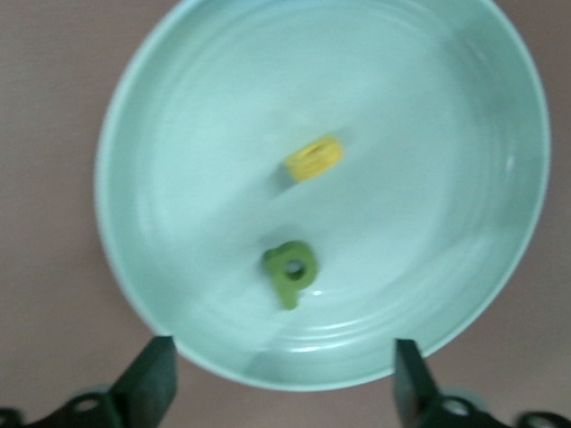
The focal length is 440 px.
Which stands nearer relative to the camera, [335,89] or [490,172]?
[335,89]

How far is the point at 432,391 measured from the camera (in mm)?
117

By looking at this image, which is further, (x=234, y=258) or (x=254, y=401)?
(x=254, y=401)

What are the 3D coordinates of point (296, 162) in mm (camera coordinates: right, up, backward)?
(5, 22, -187)

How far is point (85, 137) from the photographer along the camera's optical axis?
184 mm

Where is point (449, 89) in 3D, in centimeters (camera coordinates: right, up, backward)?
(7.5, 5.7, -19.3)

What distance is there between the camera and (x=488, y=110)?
0.642ft

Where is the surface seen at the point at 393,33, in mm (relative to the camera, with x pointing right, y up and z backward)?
(46, 77, -179)

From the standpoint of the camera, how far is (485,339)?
26.1cm

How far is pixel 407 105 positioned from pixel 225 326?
0.135m

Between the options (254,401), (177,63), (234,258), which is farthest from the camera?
(254,401)

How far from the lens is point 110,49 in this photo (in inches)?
6.83

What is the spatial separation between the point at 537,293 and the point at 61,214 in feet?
0.861

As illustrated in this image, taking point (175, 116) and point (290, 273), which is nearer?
point (175, 116)

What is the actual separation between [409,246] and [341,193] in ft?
0.165

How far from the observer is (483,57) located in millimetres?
182

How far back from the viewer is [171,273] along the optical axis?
7.74 inches

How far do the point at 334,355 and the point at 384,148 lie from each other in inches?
4.37

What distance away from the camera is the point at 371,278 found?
0.227 m

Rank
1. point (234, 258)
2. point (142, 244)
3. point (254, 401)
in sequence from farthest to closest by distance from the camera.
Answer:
point (254, 401) → point (234, 258) → point (142, 244)

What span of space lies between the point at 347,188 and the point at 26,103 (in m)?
0.138

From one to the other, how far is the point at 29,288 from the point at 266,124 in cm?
12.9

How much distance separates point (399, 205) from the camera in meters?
0.214
